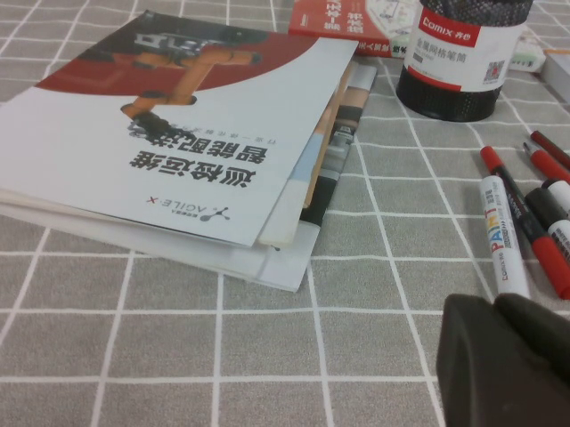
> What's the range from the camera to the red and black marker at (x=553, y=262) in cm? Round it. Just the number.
30
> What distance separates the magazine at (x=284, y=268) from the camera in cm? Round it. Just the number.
29
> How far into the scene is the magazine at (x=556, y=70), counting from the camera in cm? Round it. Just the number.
50
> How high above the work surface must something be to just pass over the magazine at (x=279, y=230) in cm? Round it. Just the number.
2
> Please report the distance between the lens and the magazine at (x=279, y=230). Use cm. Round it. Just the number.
29
